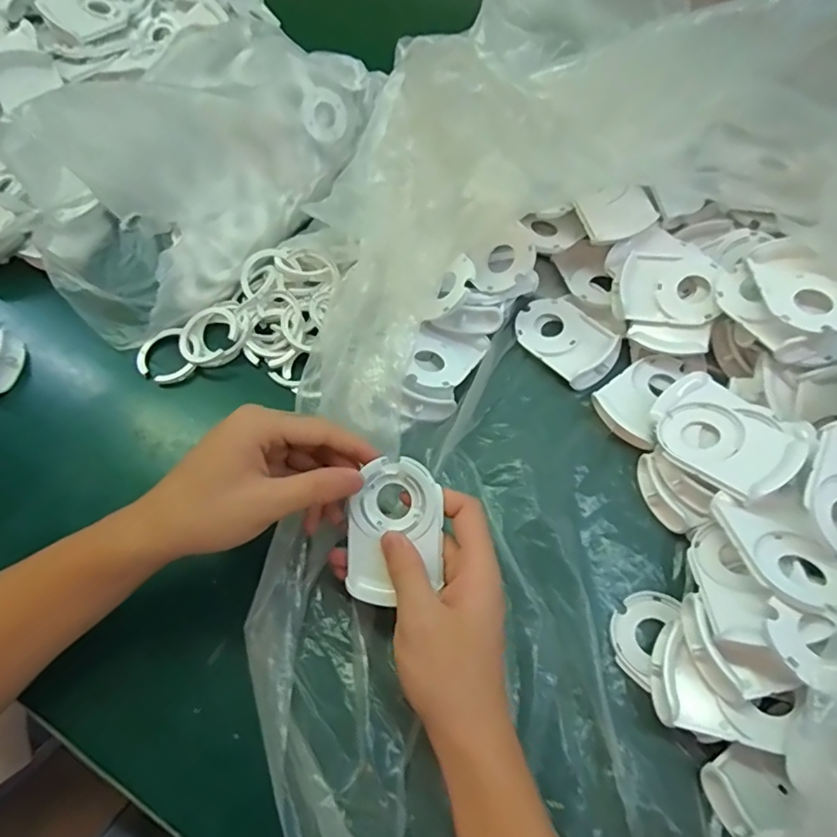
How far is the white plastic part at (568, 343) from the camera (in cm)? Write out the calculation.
Opposite edges: (528, 305), (609, 372)
Actual size ≈ 8.4 cm
Apparent size = √((609 - 528)² + (372 - 305)²) = 105 px
Focal length ≈ 560 px
Distance = focal length × actual size / apparent size = 560 × 8.4 / 105 = 44.8 cm
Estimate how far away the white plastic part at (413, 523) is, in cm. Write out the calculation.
Opposite edges: (385, 456), (383, 607)
Actual size ≈ 8.8 cm
Apparent size = √((385 - 383)² + (607 - 456)²) = 151 px
Distance = focal length × actual size / apparent size = 560 × 8.8 / 151 = 32.6 cm
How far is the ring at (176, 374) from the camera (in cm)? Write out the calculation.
Opposite edges: (182, 328), (141, 375)
Actual size ≈ 5.0 cm
Apparent size = √((182 - 141)² + (375 - 328)²) = 62 px
Distance = focal length × actual size / apparent size = 560 × 5.0 / 62 = 45.2 cm
